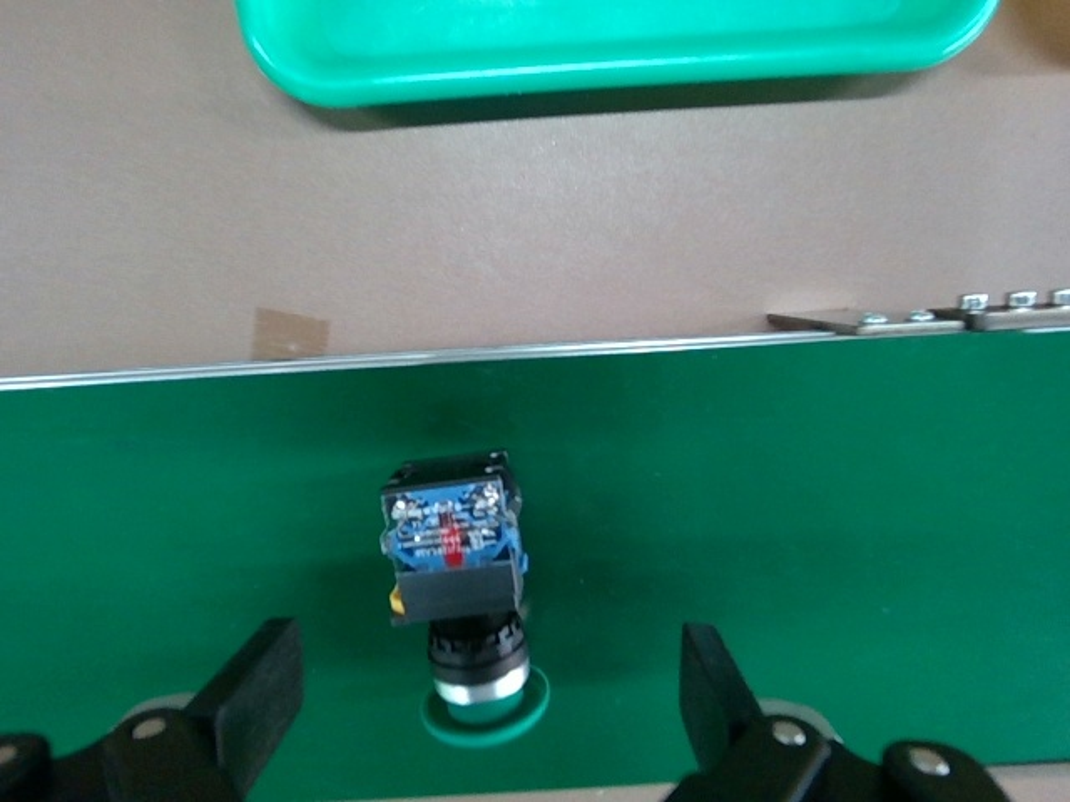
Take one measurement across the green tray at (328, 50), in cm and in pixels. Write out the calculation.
Actual span ≈ 23.3 cm
Opposite edges: (253, 53), (953, 53)
Span in the image = 953 - 253 = 700 px
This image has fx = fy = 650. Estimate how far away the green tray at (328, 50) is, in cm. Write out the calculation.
Depth = focal length × actual span / span in the image = 650 × 23.3 / 700 = 21.6 cm
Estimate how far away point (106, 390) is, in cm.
18.8
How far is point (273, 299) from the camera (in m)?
0.253
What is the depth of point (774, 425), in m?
0.192
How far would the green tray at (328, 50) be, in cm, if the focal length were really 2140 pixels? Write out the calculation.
Depth = focal length × actual span / span in the image = 2140 × 23.3 / 700 = 71.2 cm
